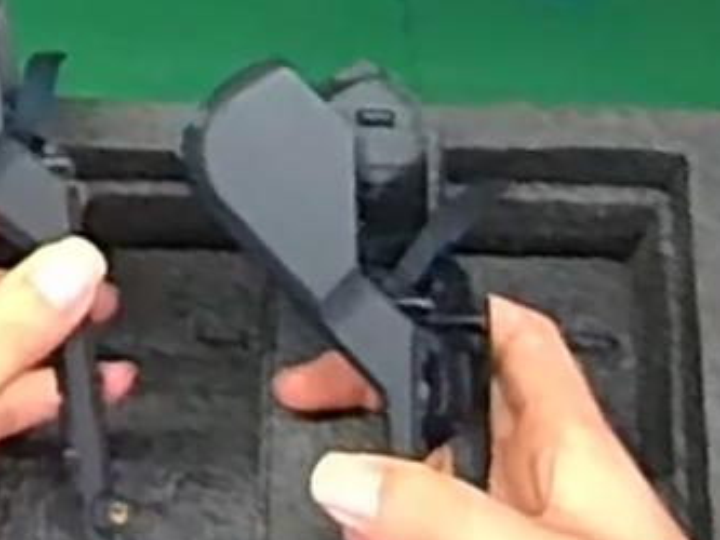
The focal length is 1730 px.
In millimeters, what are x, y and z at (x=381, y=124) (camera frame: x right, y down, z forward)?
(5, -38, 451)

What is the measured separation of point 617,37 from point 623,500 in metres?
0.409

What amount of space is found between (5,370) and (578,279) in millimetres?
242

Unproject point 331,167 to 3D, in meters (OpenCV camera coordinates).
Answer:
(-0.006, -0.023, 0.384)

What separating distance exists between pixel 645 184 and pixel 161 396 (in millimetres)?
159

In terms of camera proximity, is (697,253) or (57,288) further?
(697,253)

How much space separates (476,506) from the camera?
37.4 centimetres

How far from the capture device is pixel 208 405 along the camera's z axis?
0.536 meters

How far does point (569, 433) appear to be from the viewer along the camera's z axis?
414 mm

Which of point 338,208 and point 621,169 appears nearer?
point 338,208

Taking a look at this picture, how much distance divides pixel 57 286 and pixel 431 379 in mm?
91

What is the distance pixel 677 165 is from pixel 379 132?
98 mm

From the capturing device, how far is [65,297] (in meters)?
0.376

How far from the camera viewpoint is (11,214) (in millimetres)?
379

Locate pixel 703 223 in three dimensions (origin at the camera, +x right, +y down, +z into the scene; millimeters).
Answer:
(95, -13, 497)

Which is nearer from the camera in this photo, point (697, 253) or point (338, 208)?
point (338, 208)

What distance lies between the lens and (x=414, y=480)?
1.238ft

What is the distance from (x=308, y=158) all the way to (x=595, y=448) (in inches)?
3.82

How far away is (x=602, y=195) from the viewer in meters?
0.520

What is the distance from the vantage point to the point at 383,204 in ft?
1.493

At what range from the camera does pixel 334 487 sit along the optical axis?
15.10 inches
